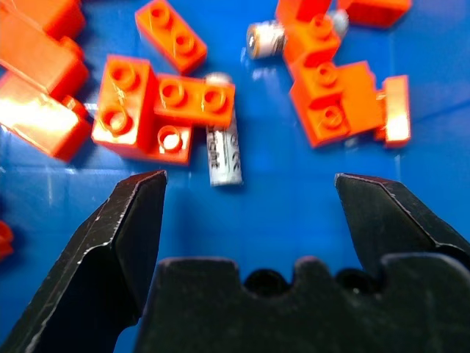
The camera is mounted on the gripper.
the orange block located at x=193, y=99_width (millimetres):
17
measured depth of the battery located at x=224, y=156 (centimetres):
11
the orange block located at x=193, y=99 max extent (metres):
0.03
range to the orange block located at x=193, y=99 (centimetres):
11
